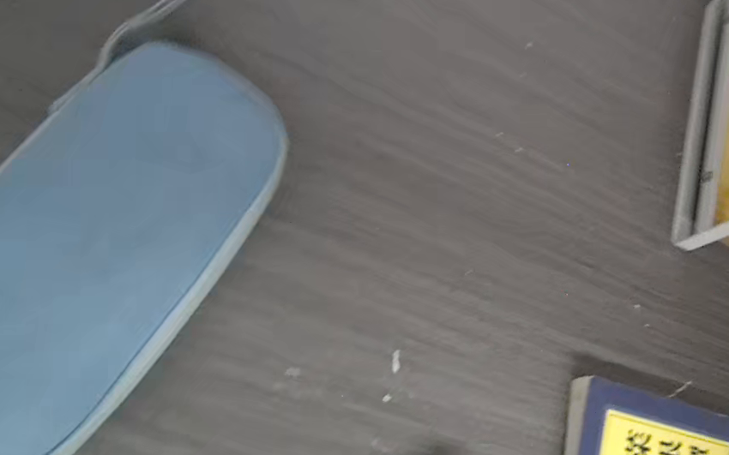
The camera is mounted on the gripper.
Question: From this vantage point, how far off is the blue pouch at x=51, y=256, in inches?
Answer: ~9.5 inches

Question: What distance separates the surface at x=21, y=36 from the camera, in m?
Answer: ~0.306 metres

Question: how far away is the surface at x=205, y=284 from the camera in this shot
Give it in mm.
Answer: ~264 millimetres

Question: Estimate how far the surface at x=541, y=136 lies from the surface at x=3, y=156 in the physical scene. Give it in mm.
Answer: ~275 millimetres

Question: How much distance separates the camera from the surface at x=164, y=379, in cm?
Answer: ~27.6 centimetres

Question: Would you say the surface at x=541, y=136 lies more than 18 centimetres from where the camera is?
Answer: yes

